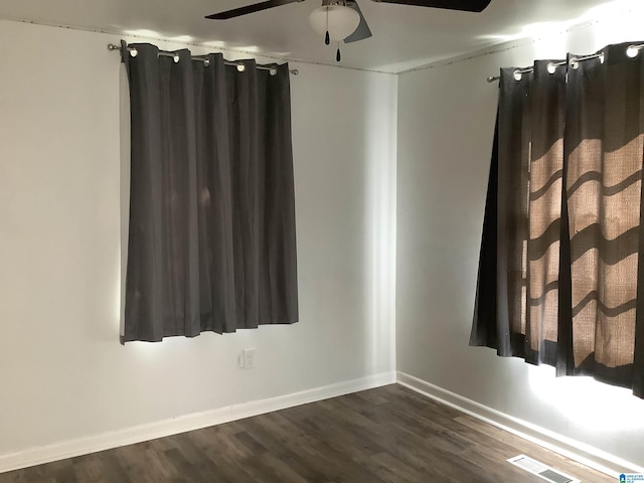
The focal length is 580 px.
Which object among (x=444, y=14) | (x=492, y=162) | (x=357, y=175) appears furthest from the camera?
(x=357, y=175)

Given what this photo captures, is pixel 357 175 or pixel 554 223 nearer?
pixel 554 223

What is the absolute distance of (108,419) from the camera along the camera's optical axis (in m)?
3.24

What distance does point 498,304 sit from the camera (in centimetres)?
326

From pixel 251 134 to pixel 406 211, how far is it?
132 cm

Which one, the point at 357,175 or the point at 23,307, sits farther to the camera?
the point at 357,175

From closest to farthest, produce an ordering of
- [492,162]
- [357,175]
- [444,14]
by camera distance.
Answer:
1. [444,14]
2. [492,162]
3. [357,175]

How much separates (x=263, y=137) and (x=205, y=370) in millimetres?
1476

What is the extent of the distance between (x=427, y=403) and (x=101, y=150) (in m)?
2.60

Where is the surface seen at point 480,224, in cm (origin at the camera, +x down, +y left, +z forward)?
(-10, -98, 358)

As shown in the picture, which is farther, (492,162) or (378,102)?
(378,102)

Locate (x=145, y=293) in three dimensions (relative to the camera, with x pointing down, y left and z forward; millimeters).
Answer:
(284, 968, 3166)

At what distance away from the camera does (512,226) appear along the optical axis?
3.23 m

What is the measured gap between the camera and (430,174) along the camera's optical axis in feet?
13.0

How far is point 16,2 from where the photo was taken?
264 centimetres

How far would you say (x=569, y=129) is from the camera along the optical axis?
113 inches

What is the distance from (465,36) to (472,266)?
4.50ft

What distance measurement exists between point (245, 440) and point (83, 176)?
1.73 meters

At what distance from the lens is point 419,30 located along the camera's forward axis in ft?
10.2

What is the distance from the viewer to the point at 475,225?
3617 mm

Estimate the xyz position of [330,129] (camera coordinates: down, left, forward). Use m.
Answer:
(-0.76, -0.06, 3.92)

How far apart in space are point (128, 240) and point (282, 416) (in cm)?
148

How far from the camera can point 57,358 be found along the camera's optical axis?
309cm
